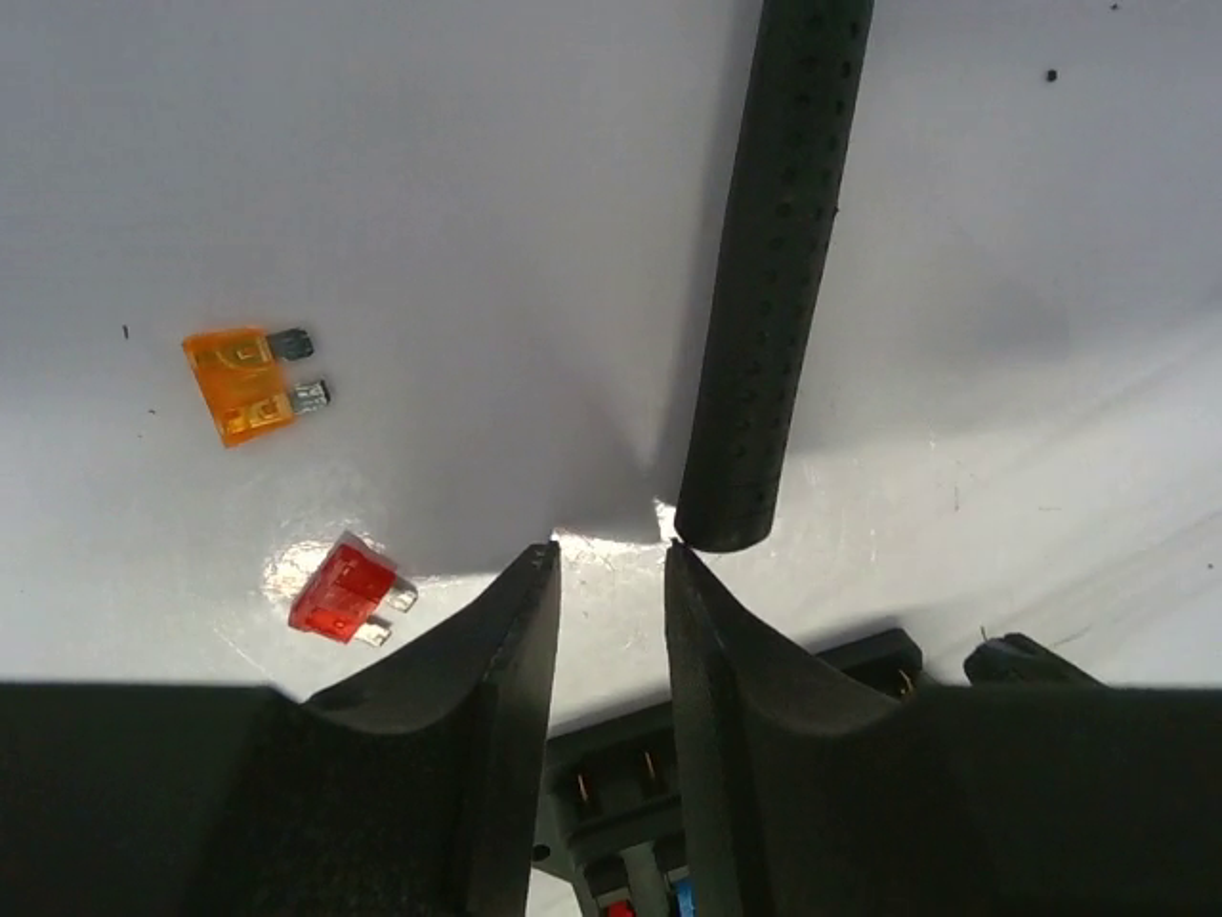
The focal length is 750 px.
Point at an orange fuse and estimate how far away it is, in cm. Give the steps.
Position in the image: (252, 402)
Edges: (204, 394), (312, 351)
Size in pixels = √((312 - 204)² + (394 - 351)²) = 116 px
Real size ≈ 1.9 cm
Depth = focal length × real size / size in pixels = 750 × 1.9 / 116 = 12.3 cm
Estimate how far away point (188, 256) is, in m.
0.117
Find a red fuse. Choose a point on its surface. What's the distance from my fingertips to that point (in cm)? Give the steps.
Where the fingertips would meet: pixel (579, 551), depth ≈ 15.0 cm
Red fuse: pixel (358, 583), depth ≈ 14.4 cm
Forward = object depth - fingertip depth = 14.4 - 15.0 = -0.6 cm
Right of the fingertips ≈ -4.3 cm
Down from the fingertips ≈ 0.6 cm
Straight-line distance = √(forward² + right² + down²) = √((-0.6)² + (-4.3)² + 0.6²) = 4.4 cm
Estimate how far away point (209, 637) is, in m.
0.144
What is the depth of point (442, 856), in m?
0.062
